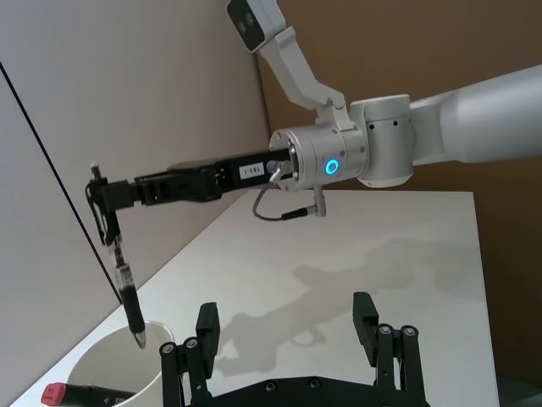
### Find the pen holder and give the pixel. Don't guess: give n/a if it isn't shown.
(114, 372)

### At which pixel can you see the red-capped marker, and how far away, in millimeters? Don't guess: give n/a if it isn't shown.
(61, 392), 224 mm

